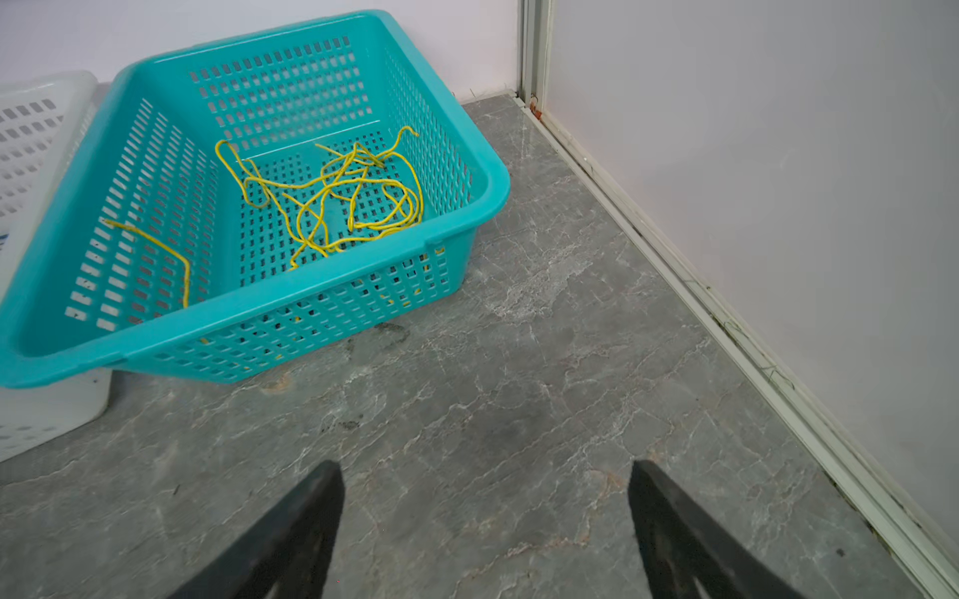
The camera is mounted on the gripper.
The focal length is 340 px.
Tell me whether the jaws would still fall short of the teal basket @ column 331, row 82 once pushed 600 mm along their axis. no
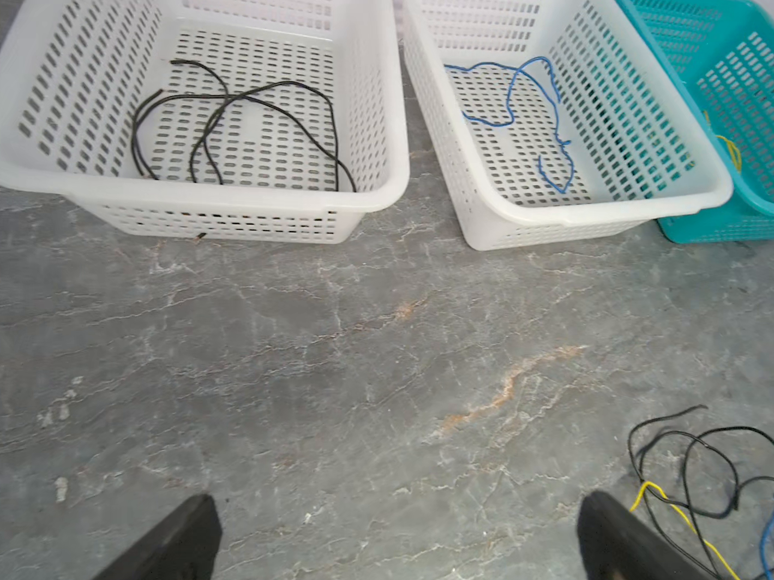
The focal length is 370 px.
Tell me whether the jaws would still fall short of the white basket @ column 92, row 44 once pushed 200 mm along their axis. yes
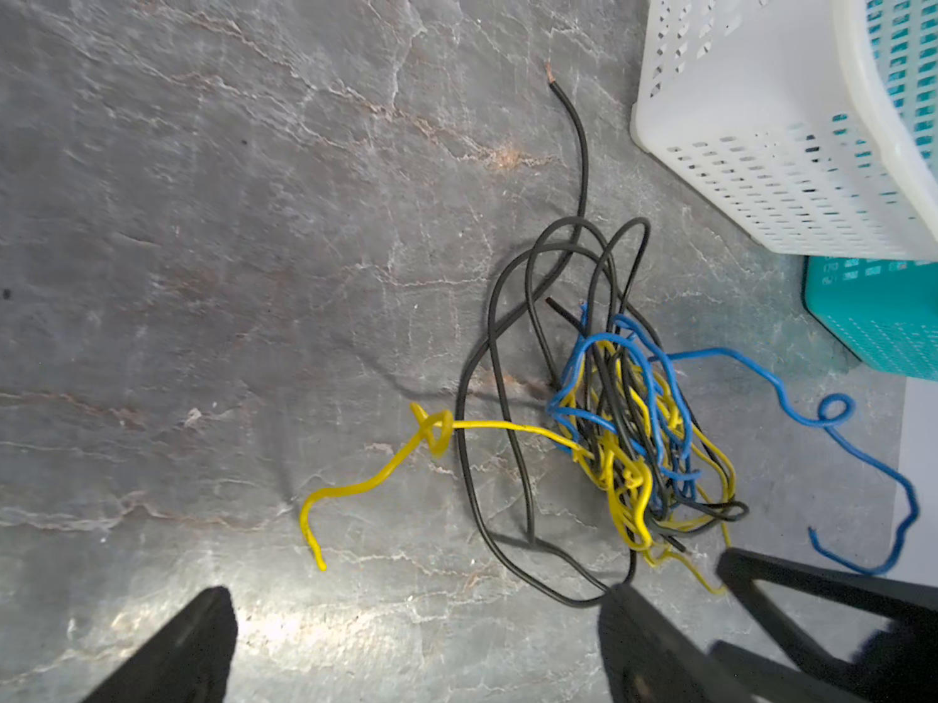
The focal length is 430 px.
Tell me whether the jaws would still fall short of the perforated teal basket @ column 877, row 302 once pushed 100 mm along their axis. yes
